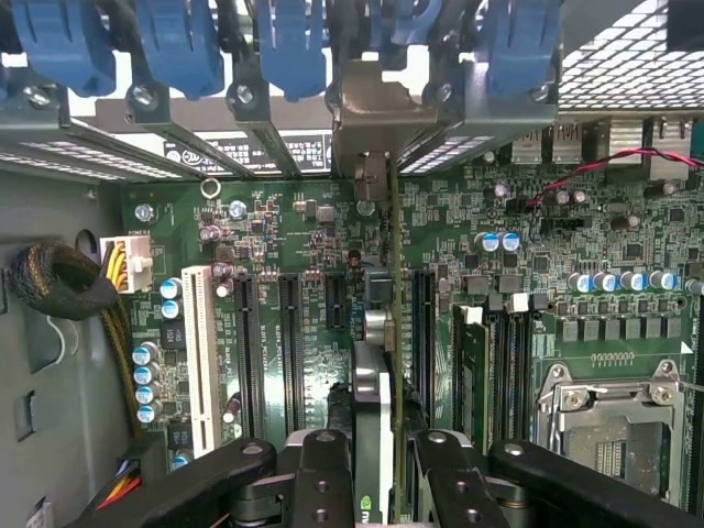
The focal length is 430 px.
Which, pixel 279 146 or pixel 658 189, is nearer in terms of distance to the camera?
pixel 279 146

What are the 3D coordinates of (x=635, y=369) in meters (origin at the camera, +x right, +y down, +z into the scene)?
(0.141, 0.050, 0.212)

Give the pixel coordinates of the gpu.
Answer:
(373, 386)

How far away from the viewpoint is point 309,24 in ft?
0.242

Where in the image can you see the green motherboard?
[297, 220]

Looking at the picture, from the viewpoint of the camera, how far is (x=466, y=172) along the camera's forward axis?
19.8 cm

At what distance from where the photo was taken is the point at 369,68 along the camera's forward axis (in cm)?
8.9

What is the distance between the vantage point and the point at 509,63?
79 millimetres

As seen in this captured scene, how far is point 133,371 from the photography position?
200 mm

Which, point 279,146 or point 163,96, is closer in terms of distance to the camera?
point 163,96

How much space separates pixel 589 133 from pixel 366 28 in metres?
0.142

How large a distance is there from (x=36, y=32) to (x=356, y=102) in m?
0.057

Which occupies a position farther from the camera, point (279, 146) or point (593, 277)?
point (593, 277)

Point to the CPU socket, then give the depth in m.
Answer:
[612, 422], 0.213 m

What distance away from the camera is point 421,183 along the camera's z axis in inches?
7.83

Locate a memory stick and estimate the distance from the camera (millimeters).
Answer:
(471, 374), 192 millimeters

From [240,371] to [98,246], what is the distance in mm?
83

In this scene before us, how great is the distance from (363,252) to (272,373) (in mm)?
71

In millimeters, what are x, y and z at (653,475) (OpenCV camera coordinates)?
(154, 105, 217)

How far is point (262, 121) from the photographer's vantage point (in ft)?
0.297

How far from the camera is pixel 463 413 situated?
0.202 meters
